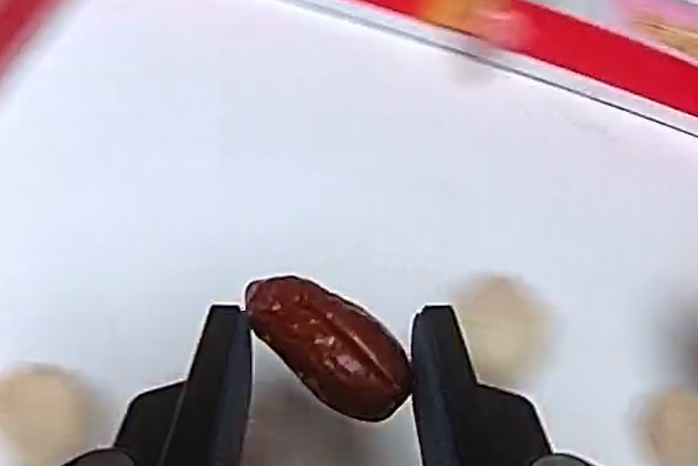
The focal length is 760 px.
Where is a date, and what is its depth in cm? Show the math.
Pixel: (344, 354)
Edges: (267, 279), (396, 409)
Apparent size = sqrt((396 - 267)^2 + (409 - 279)^2) = 183 px
Physical size ≈ 3.0 cm
Distance from the camera = focal length * physical size / apparent size = 760 * 3.0 / 183 = 12.5 cm
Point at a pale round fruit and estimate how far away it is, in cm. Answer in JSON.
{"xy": [36, 409], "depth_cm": 14.6}
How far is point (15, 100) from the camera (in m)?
0.22
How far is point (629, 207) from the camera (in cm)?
24.0
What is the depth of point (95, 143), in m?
0.22
